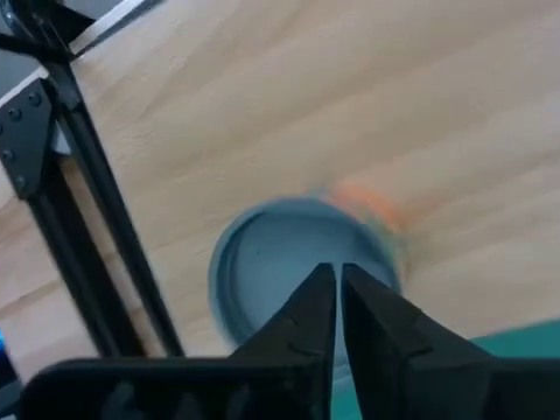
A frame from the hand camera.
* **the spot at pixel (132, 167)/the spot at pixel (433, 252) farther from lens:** the spot at pixel (132, 167)
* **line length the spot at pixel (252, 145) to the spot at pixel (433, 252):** 9.6 centimetres
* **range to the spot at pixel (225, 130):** 18.4 centimetres
